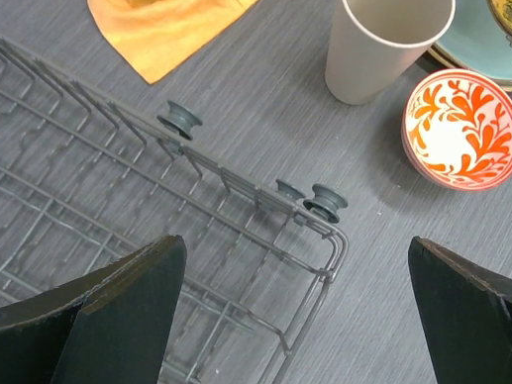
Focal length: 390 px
In the camera image, is the beige cup up or down from the small white-and-red bowl at <463, 130>?
[A] up
[B] down
A
jaws right of the beige cup?
[A] Yes
[B] No
B
Which sideways direction should the gripper take to stay clear of the small white-and-red bowl at <463, 130>?
[A] left
[B] right
A
